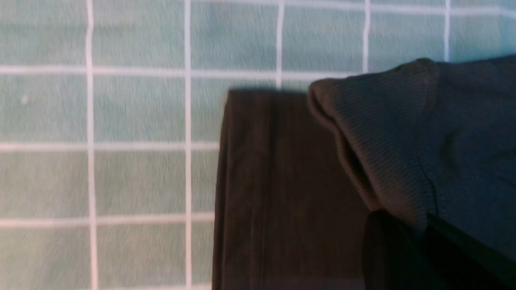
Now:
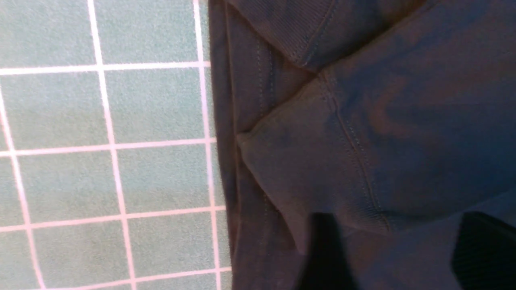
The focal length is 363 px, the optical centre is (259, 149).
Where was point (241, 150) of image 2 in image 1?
out of view
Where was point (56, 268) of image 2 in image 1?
out of view
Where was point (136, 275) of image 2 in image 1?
out of view
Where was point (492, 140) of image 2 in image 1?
out of view
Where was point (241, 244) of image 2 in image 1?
out of view
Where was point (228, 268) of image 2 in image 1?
out of view
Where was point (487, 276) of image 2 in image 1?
on the gripper
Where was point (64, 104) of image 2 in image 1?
out of view
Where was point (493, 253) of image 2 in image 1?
on the gripper
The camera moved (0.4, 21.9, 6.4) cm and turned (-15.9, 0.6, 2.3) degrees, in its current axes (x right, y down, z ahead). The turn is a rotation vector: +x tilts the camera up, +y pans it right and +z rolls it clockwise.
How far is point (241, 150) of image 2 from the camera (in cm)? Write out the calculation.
In image 1: out of view, so can't triangulate
Depth by eye: about 19.4 cm
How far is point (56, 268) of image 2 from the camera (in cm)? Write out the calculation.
In image 1: out of view, so can't triangulate
Depth by eye: about 20.1 cm
